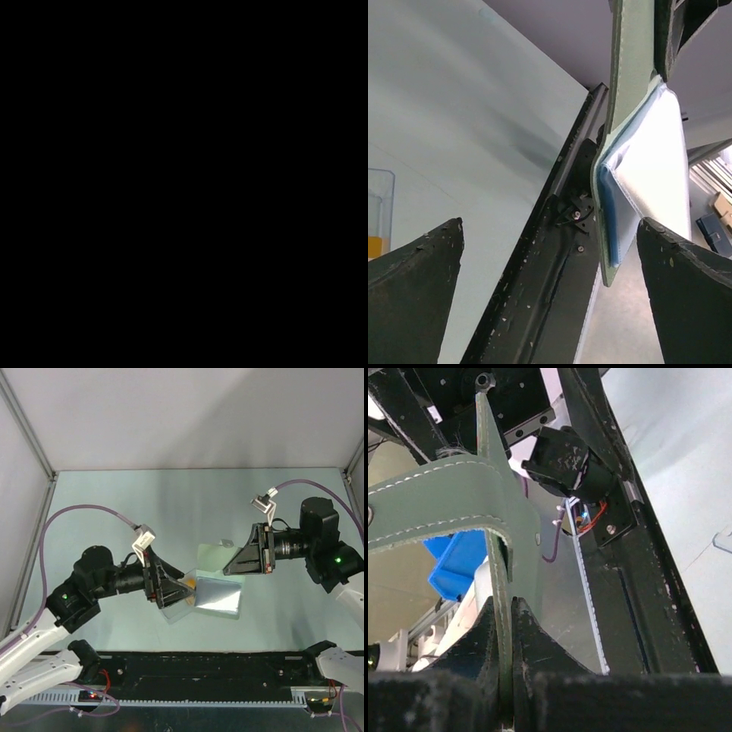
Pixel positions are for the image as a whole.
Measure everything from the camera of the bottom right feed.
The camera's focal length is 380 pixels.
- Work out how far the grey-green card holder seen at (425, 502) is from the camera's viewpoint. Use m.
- 0.098 m
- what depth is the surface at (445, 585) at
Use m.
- 0.811 m
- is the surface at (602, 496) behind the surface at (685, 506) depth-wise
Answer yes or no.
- yes
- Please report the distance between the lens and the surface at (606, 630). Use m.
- 0.531 m
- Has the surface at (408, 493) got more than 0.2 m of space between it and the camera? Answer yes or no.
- no
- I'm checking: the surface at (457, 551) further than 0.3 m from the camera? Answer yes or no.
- yes
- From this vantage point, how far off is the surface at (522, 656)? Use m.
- 0.083 m
